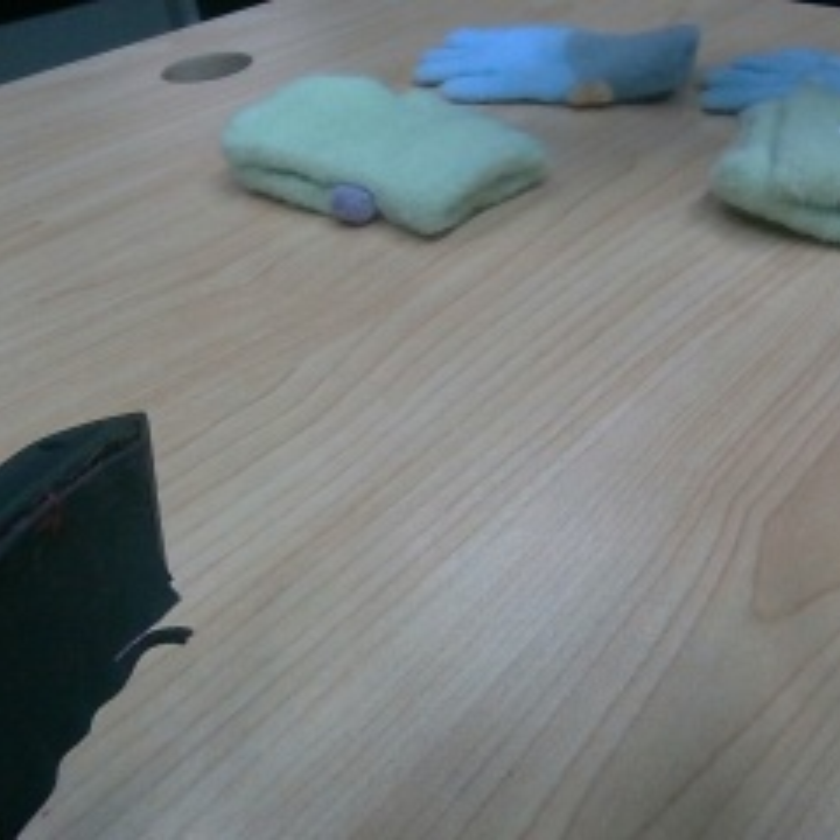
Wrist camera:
**Question:** After releasing the green mitten near column 358, row 148, which way in the camera image should the wrist move to get to the sock near column 554, row 64, right or left?
**Answer:** Right

**Question:** In a frame centered on the green mitten near column 358, row 148 with image x pointing right, is the x coordinate of the sock near column 554, row 64 negative or positive?
**Answer:** Positive

